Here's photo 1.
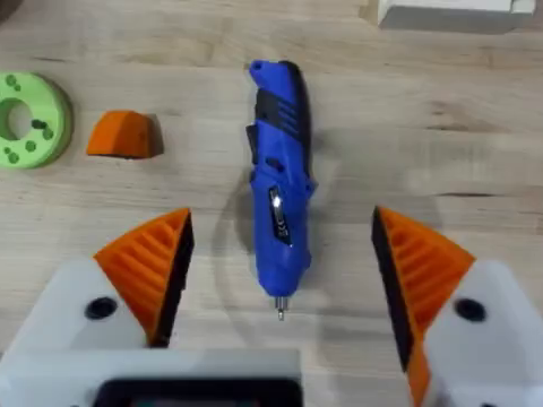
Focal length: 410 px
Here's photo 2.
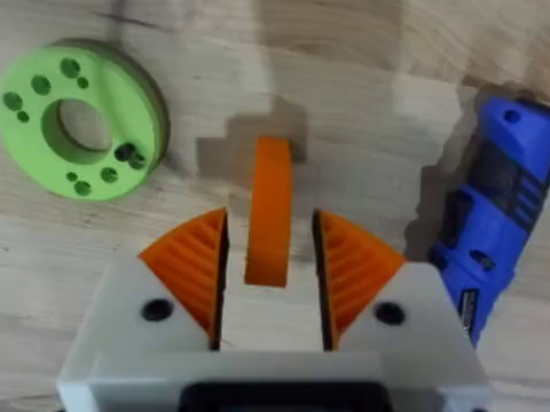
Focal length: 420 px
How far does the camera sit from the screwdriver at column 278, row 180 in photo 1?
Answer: 0.345 m
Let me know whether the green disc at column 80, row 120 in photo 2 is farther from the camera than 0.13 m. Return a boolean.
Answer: true
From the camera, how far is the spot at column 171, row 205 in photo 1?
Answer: 0.391 m
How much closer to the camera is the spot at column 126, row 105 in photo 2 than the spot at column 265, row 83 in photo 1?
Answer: 0.130 m
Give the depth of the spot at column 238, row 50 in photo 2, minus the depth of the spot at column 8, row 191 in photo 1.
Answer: -0.172 m
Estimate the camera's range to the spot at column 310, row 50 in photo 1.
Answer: 0.376 m
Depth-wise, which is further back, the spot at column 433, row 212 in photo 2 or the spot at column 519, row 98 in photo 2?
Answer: the spot at column 433, row 212 in photo 2
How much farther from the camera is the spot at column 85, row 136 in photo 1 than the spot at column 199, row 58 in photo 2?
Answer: 0.163 m
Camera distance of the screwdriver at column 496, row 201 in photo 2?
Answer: 0.230 m
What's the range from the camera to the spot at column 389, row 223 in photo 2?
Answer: 0.279 m
